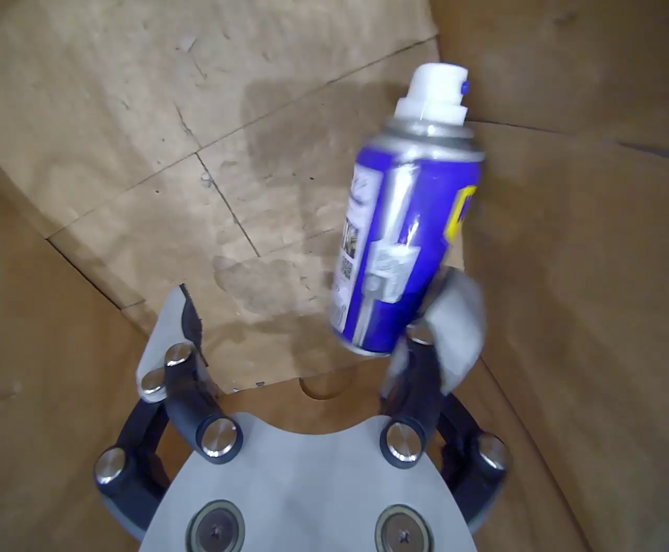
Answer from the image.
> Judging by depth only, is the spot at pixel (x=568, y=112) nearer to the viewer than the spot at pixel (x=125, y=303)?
Yes.
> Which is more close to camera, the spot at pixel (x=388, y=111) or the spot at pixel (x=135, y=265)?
The spot at pixel (x=388, y=111).
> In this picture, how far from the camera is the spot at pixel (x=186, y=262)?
About 147 mm.
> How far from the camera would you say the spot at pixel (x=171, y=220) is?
About 132 mm.
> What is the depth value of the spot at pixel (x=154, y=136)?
About 108 mm.
